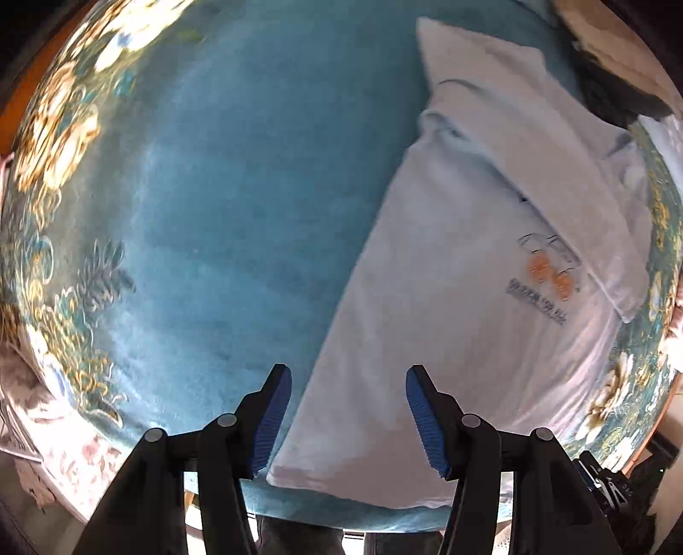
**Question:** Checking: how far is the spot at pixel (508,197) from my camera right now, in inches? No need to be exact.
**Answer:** about 7 inches

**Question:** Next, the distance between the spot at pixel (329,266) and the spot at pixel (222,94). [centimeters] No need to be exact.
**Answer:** about 18 centimeters

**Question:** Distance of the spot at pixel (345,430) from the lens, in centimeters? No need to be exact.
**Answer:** about 21 centimeters

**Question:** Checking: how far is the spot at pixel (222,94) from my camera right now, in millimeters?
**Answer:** about 154 millimeters

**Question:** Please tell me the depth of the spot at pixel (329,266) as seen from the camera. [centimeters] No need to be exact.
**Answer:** about 19 centimeters

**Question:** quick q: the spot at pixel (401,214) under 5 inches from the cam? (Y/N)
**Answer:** N

